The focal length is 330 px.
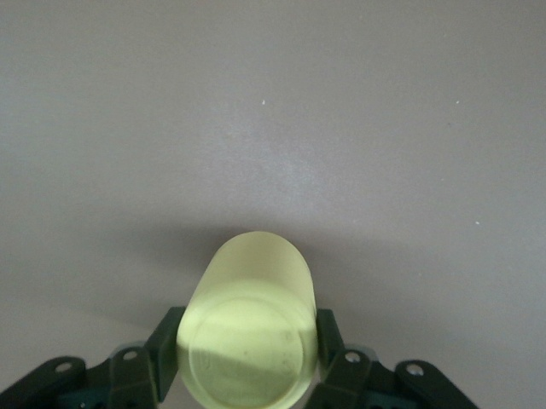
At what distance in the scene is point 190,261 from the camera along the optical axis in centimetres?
22.3

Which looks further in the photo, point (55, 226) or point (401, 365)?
point (55, 226)

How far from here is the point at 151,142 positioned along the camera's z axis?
0.223 meters

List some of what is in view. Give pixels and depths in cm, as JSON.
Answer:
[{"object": "cup", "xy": [250, 327], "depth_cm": 12.7}]

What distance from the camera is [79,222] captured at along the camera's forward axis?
0.730 ft

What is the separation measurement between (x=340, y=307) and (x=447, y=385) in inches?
4.93

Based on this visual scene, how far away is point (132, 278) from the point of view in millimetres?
223

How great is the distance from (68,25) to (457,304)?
32.6 cm

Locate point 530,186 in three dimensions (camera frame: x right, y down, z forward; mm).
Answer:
(174, -13, 223)

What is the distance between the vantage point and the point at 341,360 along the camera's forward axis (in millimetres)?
112

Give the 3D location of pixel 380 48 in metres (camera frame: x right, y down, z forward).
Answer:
(0.071, -0.107, 0.223)

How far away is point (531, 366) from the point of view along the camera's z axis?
222 millimetres

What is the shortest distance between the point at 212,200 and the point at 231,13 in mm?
128

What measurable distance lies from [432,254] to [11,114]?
0.302m

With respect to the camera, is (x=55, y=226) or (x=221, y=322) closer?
(x=221, y=322)

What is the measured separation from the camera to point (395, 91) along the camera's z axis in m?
0.223

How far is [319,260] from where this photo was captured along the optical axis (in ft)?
0.731
